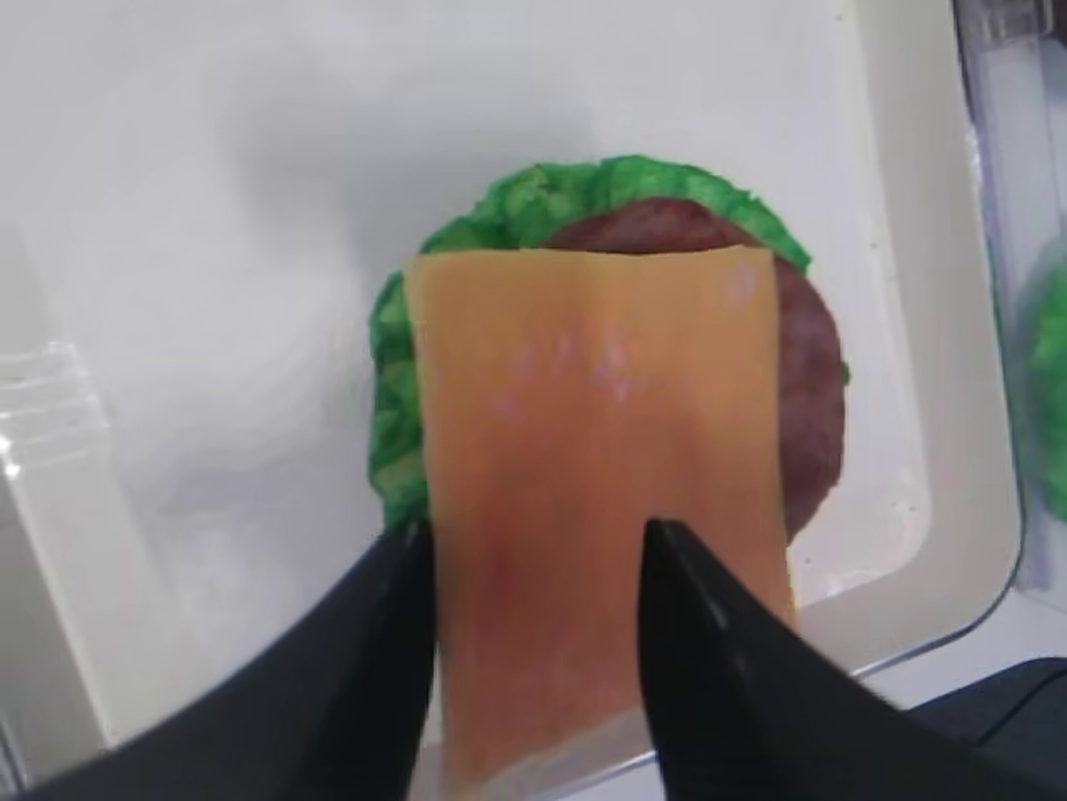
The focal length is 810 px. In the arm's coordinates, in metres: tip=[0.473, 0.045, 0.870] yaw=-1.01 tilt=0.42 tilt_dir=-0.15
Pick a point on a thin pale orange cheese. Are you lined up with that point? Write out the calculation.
Thin pale orange cheese: at (597, 387)
Going straight down, the gripper lands at: (537, 548)
Offset right in the image ≈ 0.012 m
Offset up in the image ≈ 0.023 m
Image right, in the arm's axes = (cos(yaw), sin(yaw)) = (cos(-1.01), sin(-1.01)) = (0.532, -0.847)
Image up, in the arm's axes = (-sin(yaw), cos(yaw)) = (0.847, 0.532)
Move = offset right × image right + offset up × image up = 0.012 × (0.532, -0.847) + 0.023 × (0.847, 0.532) = (0.026, 0.002) m
New position = tip + move = (0.473, 0.045) + (0.026, 0.002) = (0.499, 0.047) m
Distance to move = √(0.026² + 0.002²) = 0.026 m
Lined up (within 0.02 m)? 0.026 ≥ 0.02, so no
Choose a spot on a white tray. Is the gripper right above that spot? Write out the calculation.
White tray: at (224, 167)
Going straight down, the gripper lands at: (537, 548)
Offset right in the image ≈ -0.047 m
Offset up in the image ≈ 0.068 m
Image right, in the arm's axes = (cos(yaw), sin(yaw)) = (cos(-1.01), sin(-1.01)) = (0.532, -0.847)
Image up, in the arm's axes = (-sin(yaw), cos(yaw)) = (0.847, 0.532)
Move = offset right × image right + offset up × image up = -0.047 × (0.532, -0.847) + 0.068 × (0.847, 0.532) = (0.033, 0.076) m
New position = tip + move = (0.473, 0.045) + (0.033, 0.076) = (0.506, 0.121) m
Distance to move = √(0.033² + 0.076²) = 0.083 m
Lined up (within 0.02 m)? 0.083 ≥ 0.02, so no
